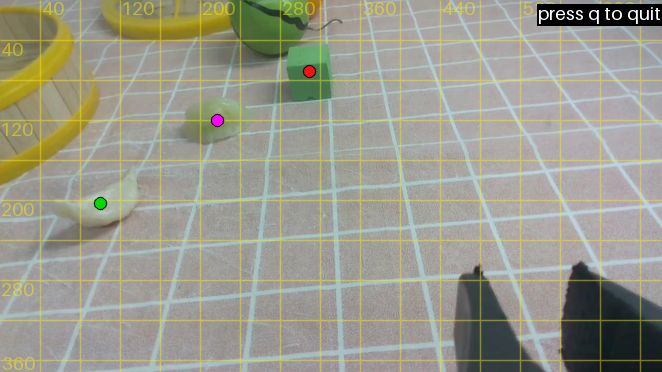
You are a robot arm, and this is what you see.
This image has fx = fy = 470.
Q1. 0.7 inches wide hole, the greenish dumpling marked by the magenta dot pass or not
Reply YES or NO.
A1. NO.

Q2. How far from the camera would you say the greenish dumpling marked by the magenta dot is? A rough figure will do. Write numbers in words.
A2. Fifteen inches.

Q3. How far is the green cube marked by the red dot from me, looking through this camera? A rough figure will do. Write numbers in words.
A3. Fifteen inches.

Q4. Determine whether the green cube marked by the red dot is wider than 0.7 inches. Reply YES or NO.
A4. YES.

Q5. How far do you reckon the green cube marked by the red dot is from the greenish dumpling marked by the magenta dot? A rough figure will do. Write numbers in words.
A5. Three inches.

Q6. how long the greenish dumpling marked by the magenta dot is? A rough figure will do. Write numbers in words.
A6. Two inches.

